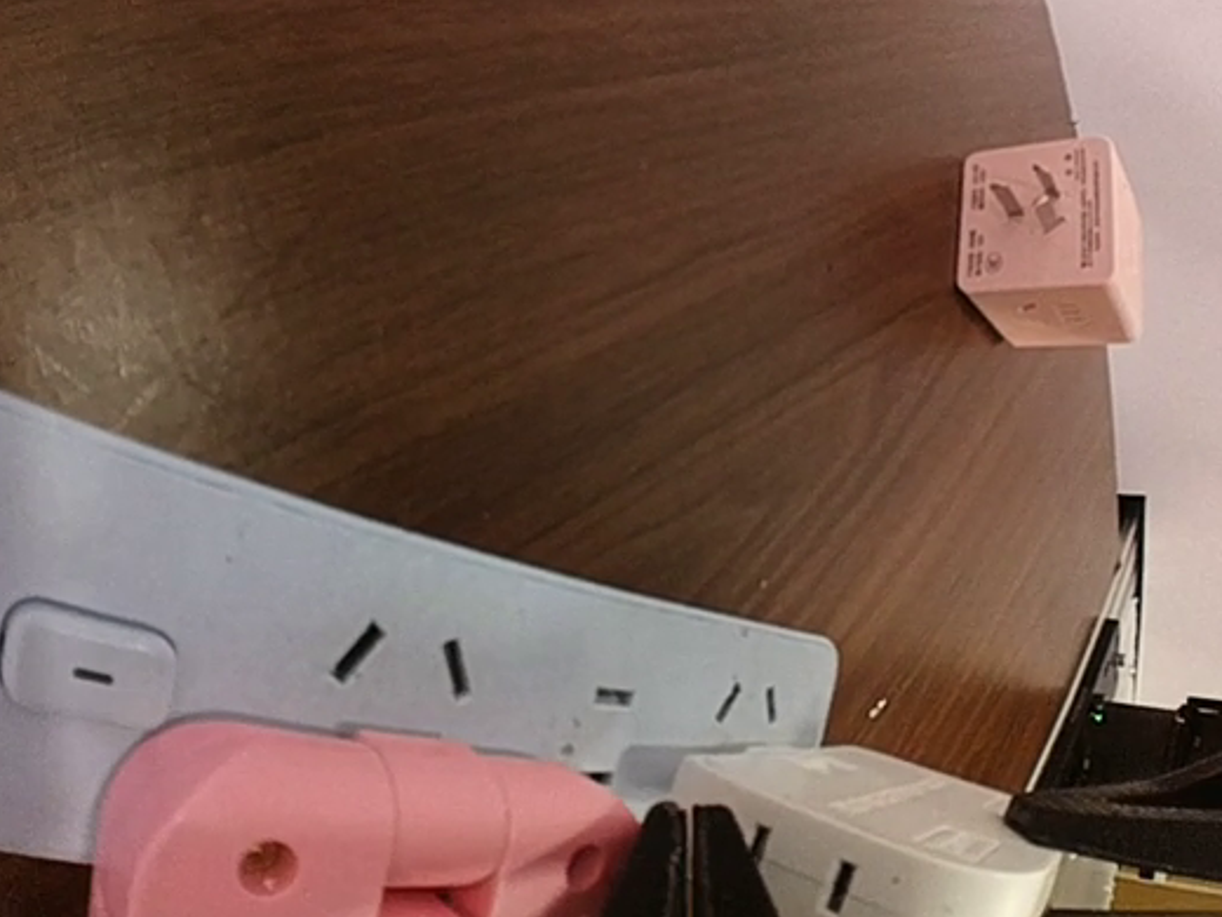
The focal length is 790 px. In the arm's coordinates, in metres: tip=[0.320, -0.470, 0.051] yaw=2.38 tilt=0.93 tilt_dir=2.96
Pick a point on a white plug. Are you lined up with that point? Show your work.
White plug: pixel (891, 861)
Spot straight below the gripper: (604, 802)
Offset right in the picture ≈ 0.011 m
Offset up in the picture ≈ 0.000 m
Picture right, in the arm's axes = (cos(yaw), sin(yaw)) = (cos(2.38), sin(2.38)) = (-0.724, 0.690)
Picture up, in the arm's axes = (-sin(yaw), cos(yaw)) = (-0.690, -0.724)
Move = offset right * picture right + offset up * picture up = 0.011 * (-0.724, 0.690) + 0.000 * (-0.690, -0.724) = (-0.008, 0.008) m
New position = tip + move = (0.320, -0.470) + (-0.008, 0.008) = (0.312, -0.462) m
Length of the move = sqrt((-0.008)^2 + 0.008^2) = 0.011 m
Lined up (within 0.02 m)? 0.011 < 0.02, so yes
